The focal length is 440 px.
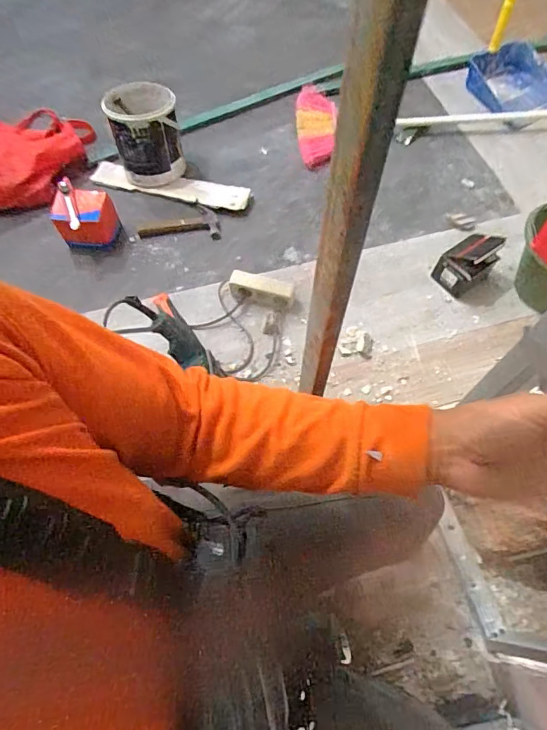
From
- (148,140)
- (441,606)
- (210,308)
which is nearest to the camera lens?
(441,606)

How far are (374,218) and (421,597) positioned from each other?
3.002 ft

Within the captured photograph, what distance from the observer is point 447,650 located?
0.758m

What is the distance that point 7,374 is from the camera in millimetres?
226

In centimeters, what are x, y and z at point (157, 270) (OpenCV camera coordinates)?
(-30.5, -25.0, 117.0)

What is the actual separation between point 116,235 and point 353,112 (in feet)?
3.464

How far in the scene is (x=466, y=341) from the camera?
3.410ft

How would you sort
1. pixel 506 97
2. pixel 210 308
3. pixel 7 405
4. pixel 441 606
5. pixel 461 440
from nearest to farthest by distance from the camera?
1. pixel 7 405
2. pixel 461 440
3. pixel 441 606
4. pixel 210 308
5. pixel 506 97

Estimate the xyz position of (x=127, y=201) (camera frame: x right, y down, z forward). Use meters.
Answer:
(-0.423, -0.472, 1.284)

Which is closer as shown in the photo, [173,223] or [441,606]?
[441,606]

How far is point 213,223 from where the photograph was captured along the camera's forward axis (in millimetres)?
1209

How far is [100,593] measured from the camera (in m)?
0.238

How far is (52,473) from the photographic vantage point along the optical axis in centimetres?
22.8

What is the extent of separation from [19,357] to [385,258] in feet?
3.511

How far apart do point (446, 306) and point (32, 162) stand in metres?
1.255

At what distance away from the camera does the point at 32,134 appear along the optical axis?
1354 mm

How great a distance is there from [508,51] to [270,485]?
5.890 ft

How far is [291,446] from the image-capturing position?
37.0 centimetres

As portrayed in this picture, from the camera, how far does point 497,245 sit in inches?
39.73

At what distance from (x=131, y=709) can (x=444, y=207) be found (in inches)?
51.99

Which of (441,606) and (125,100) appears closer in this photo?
(441,606)

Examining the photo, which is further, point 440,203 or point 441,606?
point 440,203

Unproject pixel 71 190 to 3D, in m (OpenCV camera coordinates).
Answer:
(-0.508, -0.439, 1.117)
